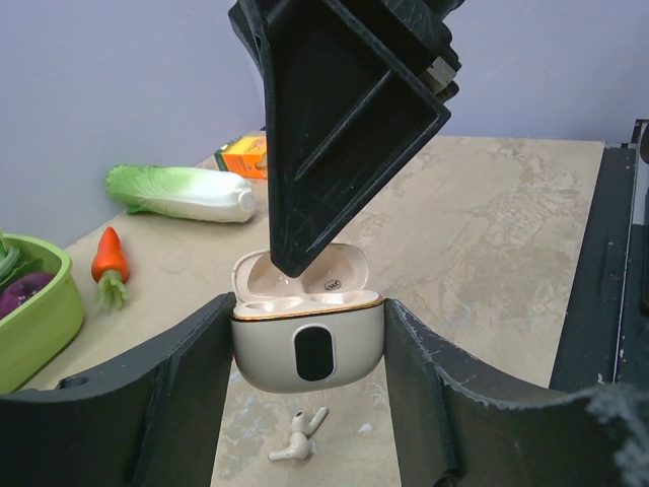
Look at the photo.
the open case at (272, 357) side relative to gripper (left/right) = left
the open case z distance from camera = 127 millimetres
